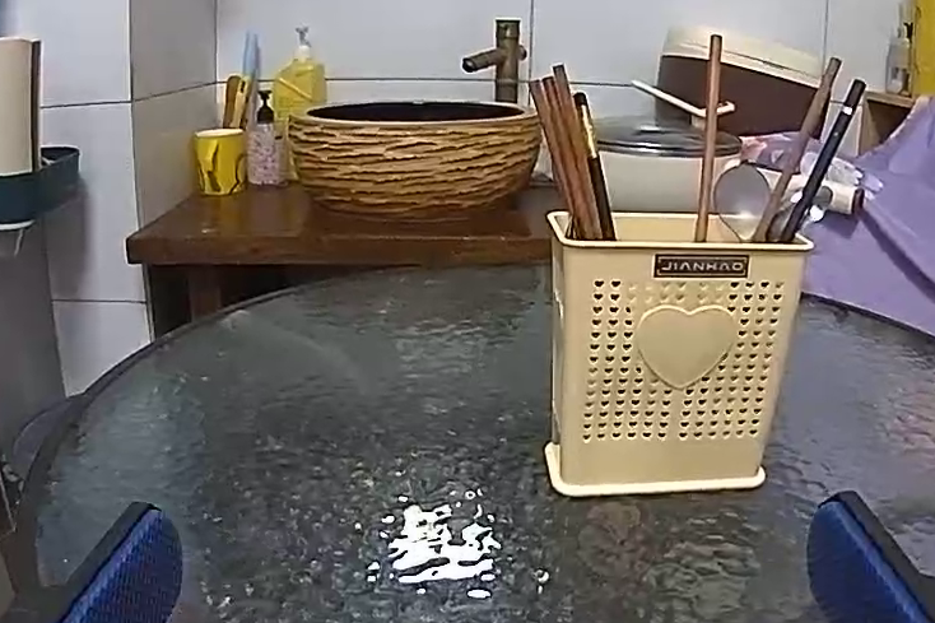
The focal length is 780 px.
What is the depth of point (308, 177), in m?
1.09
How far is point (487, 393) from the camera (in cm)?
58.3
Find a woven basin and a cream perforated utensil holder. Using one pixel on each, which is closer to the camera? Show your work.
Woven basin: at (381, 154), depth ~ 101.4 cm
Cream perforated utensil holder: at (671, 333), depth ~ 41.3 cm
Compare the depths: 41.3 < 101.4
Closer to the camera: cream perforated utensil holder
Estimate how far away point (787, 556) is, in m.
0.39
